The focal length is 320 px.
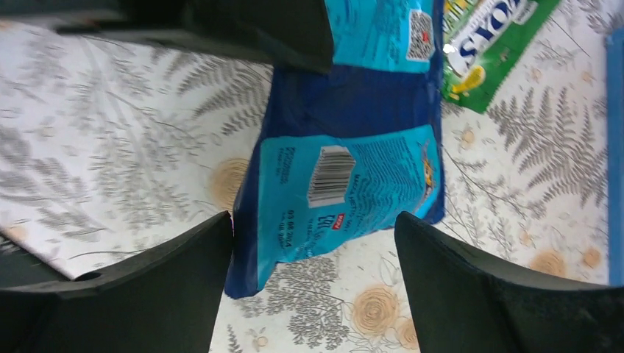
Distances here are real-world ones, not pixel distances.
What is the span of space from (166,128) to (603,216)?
397 millimetres

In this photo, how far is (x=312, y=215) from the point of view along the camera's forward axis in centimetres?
13.5

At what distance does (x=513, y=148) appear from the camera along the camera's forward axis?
27.8cm

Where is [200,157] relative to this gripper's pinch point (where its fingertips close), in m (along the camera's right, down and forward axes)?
(-0.078, -0.034, 0.068)

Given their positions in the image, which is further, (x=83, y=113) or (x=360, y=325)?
(x=360, y=325)

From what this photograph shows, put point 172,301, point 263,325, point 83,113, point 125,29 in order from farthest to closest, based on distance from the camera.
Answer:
point 263,325 > point 83,113 > point 172,301 > point 125,29

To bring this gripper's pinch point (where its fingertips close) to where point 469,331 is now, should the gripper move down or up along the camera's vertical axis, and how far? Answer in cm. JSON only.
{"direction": "down", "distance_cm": 1.9}

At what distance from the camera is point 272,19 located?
8.1 centimetres

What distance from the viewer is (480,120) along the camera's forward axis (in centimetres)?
26.9

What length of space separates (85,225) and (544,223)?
0.369m

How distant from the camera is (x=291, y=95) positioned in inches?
4.76

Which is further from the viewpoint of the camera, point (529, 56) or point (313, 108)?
point (529, 56)

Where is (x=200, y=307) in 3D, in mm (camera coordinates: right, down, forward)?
(-38, 43, 106)

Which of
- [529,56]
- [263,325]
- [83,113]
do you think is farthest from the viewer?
[529,56]

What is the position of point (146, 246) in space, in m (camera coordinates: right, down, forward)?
(-0.113, 0.045, 0.212)

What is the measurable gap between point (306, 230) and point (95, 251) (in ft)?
0.519

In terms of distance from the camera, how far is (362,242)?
248 millimetres

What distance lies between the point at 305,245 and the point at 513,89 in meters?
0.249

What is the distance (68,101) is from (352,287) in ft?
0.763

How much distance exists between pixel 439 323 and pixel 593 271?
31.7cm

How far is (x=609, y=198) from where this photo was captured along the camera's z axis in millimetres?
304

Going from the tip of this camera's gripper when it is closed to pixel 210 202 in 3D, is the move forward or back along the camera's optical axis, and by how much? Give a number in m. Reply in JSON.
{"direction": "forward", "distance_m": 0.071}

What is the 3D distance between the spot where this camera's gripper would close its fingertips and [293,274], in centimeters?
10.3

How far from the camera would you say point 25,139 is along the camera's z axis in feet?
0.635

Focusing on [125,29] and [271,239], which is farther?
[271,239]

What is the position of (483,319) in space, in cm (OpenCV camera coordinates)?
(3.7, 3.1, 7.0)

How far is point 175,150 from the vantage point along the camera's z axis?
214mm
